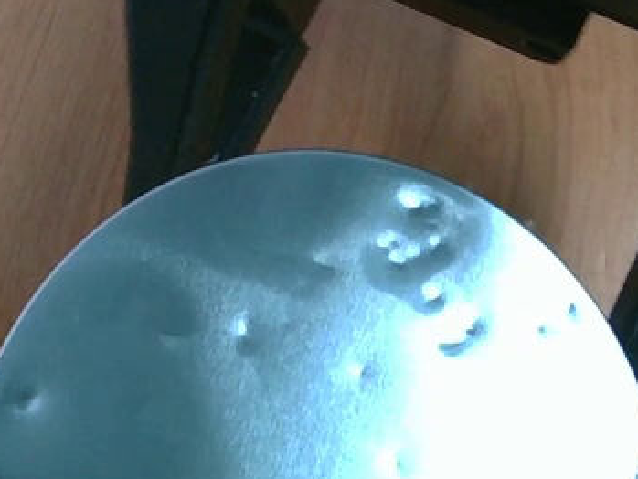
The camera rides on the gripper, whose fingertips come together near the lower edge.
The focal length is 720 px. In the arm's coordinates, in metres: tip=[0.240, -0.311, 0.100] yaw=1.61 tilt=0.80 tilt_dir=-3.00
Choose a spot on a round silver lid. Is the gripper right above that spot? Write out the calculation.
Round silver lid: at (309, 410)
Going straight down, the gripper lands at: (311, 475)
Gap right in the image ~ 0.001 m
Gap up in the image ~ 0.007 m
Image right, in the arm's axes = (cos(yaw), sin(yaw)) = (cos(1.61), sin(1.61)) = (-0.039, 0.999)
Image up, in the arm's axes = (-sin(yaw), cos(yaw)) = (-0.999, -0.039)
Move = gap right * image right + gap up * image up = 0.001 * (-0.039, 0.999) + 0.007 * (-0.999, -0.039) = (-0.007, 0.001) m
New position = tip + move = (0.240, -0.311) + (-0.007, 0.001) = (0.233, -0.310) m
Length of the move = sqrt((-0.007)**2 + 0.001**2) = 0.007 m
Lined up (within 0.02 m)? 0.007 < 0.02, so yes
